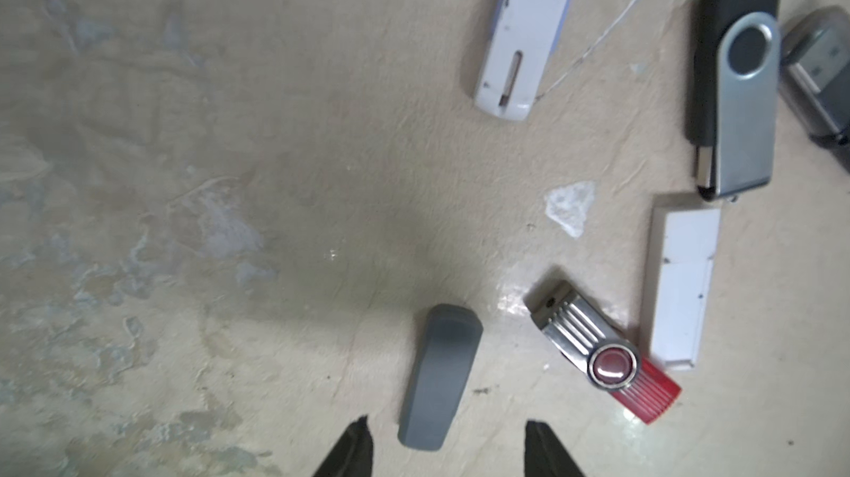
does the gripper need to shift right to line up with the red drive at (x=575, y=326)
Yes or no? yes
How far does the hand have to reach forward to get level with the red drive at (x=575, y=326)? approx. 3.0 cm
